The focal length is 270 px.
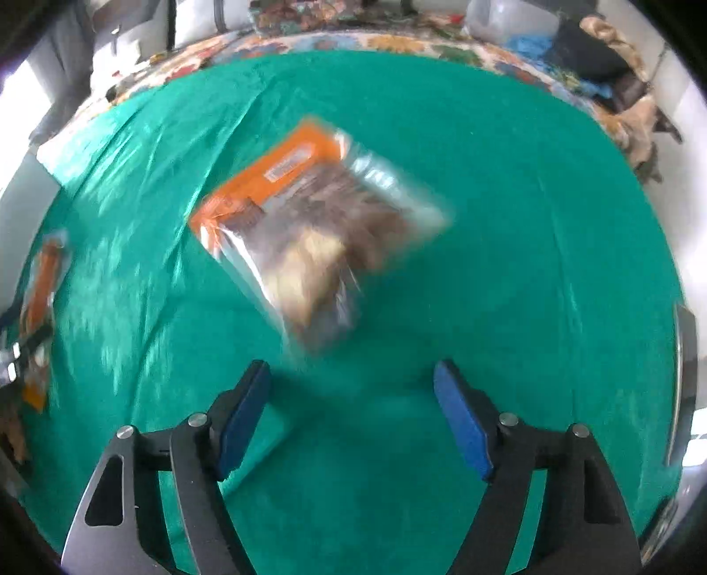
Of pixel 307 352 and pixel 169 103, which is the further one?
pixel 169 103

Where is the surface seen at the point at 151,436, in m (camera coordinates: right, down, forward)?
(-0.064, 0.046, 0.062)

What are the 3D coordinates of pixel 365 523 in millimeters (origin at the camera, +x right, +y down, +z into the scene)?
(6, 100, 87)

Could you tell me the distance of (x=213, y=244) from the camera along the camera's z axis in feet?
0.42

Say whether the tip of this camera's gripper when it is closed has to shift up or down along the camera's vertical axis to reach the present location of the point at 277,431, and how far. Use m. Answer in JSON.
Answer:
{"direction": "down", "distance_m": 0.022}

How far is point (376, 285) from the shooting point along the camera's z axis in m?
0.12

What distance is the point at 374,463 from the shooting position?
0.10 m

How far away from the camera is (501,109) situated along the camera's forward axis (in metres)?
0.18

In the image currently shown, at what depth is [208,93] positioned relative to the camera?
0.20 m

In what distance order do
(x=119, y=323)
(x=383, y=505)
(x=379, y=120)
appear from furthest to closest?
1. (x=379, y=120)
2. (x=119, y=323)
3. (x=383, y=505)

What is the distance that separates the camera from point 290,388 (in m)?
0.11

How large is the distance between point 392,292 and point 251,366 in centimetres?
6.9

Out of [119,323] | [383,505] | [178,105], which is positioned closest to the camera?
[383,505]

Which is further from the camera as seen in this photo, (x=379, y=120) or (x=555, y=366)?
(x=379, y=120)

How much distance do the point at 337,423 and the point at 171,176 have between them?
0.645 ft

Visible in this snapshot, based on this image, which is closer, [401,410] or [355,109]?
[401,410]

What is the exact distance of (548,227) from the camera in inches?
5.36

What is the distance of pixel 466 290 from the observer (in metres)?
0.12

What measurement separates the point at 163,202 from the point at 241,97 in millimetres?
131

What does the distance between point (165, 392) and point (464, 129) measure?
255 mm

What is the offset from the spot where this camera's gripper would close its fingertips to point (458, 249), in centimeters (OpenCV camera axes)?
(5.4, -5.8, 0.1)

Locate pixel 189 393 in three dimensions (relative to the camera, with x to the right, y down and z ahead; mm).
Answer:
(-76, 48, 107)

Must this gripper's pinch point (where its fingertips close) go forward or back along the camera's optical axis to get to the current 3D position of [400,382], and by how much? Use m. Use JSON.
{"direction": "back", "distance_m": 0.020}

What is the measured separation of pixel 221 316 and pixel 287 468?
76mm

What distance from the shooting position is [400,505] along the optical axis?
0.09m

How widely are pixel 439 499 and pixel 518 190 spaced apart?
0.18 meters

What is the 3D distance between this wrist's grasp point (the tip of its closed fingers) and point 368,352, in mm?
20
